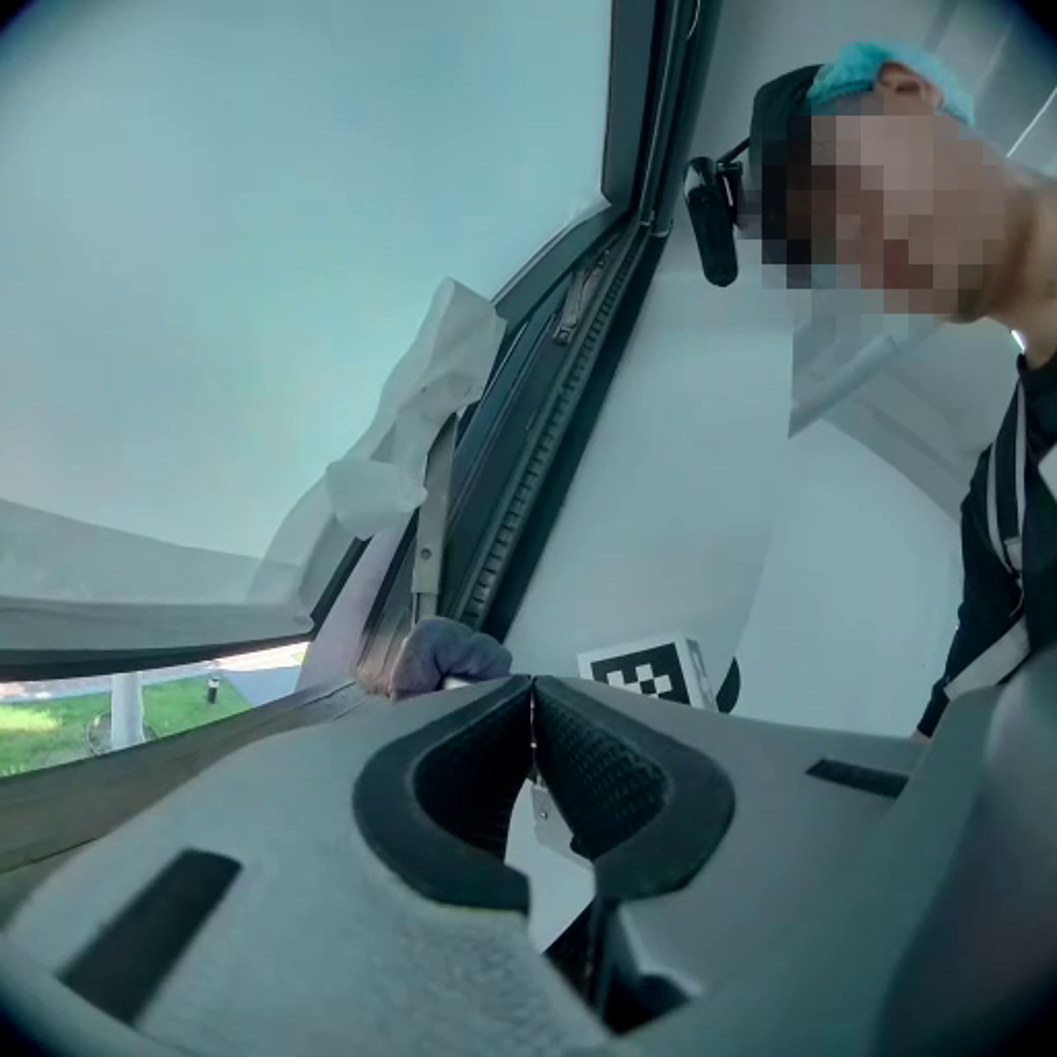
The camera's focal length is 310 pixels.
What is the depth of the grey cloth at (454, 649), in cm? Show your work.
Real size ≈ 8.2 cm
Endpoints: (395, 663), (494, 641)
Size in pixels = √((494 - 395)² + (663 - 641)²) = 101 px
Depth = focal length × real size / size in pixels = 310 × 8.2 / 101 = 25.2 cm
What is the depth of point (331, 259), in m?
0.159
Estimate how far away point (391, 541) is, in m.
0.354
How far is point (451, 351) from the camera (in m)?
0.279
